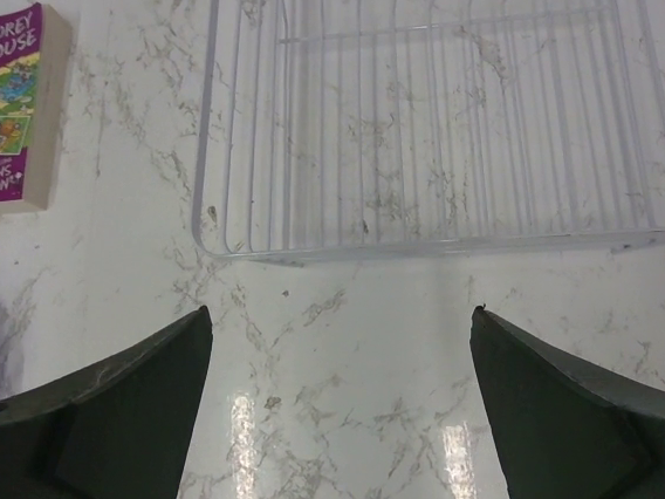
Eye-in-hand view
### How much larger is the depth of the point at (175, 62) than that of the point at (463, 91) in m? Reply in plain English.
By about 0.059 metres.

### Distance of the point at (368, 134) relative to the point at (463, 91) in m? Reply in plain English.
Close to 0.086 metres.

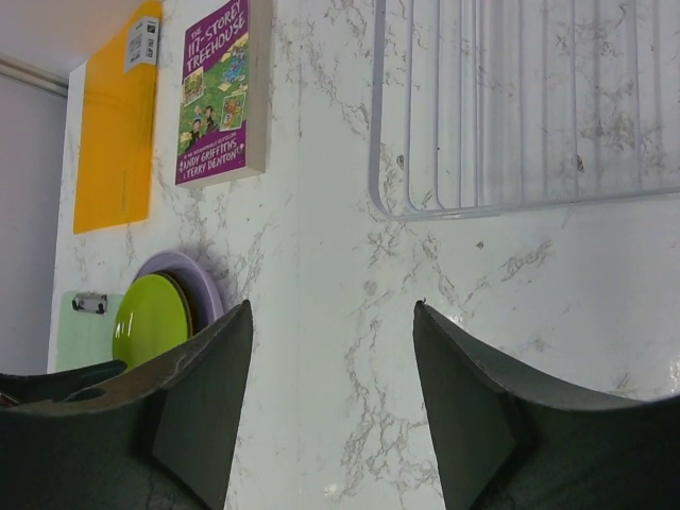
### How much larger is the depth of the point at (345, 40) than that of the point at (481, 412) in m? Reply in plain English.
By about 0.308 metres.

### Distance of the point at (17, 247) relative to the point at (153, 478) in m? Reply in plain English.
Close to 0.868 metres.

